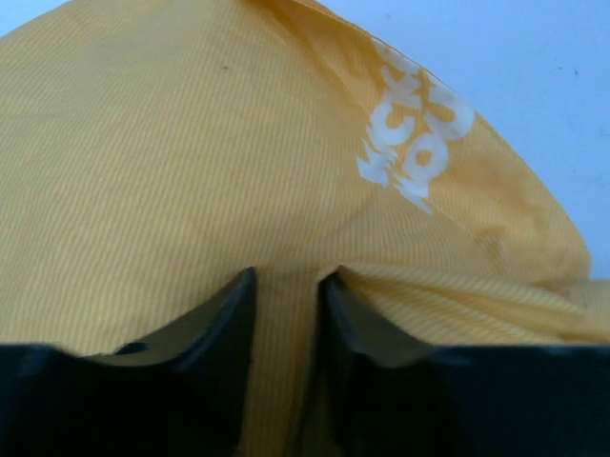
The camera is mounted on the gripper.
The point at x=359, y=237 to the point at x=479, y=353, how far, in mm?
approx 136 mm
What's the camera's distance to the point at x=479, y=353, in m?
Somewhere near 0.034 m.
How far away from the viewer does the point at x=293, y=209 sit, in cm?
Close to 16.4 cm.
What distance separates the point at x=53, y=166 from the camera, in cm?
I'd estimate 15.6 cm.
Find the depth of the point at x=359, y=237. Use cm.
That's 16.9 cm.
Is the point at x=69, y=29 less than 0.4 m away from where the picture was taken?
yes
